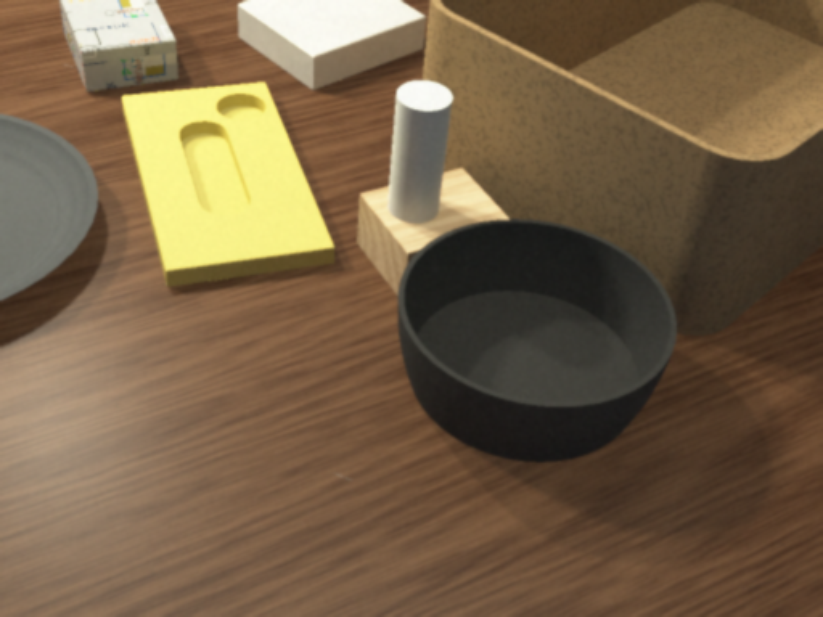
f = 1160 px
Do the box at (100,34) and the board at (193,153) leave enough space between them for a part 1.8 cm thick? Yes.
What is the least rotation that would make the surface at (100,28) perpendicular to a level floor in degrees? 90 deg.
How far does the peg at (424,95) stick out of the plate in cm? 6.8 cm.
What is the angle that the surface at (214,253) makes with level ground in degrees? 0 deg.
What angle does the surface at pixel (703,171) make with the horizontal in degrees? 90 deg.
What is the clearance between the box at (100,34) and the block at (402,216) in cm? 19.6 cm.
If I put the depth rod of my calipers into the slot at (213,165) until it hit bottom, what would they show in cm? 0.9 cm.
